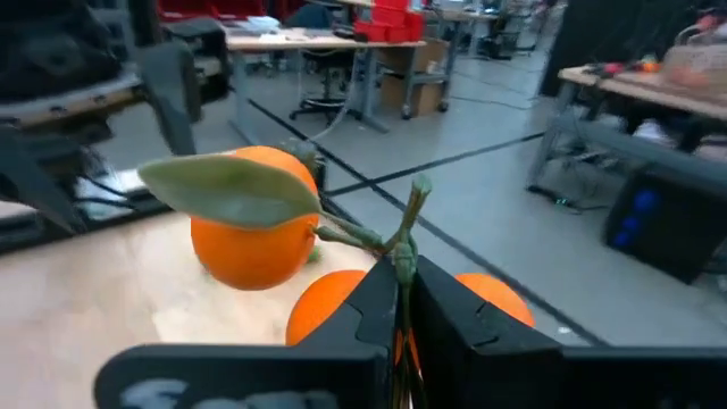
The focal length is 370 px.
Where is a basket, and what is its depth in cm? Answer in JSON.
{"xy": [695, 60], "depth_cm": 189.4}
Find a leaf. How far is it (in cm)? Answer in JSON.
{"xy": [225, 189], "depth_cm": 9.2}
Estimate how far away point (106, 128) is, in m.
0.23
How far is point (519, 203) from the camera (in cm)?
244.9
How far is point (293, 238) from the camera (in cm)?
10.8
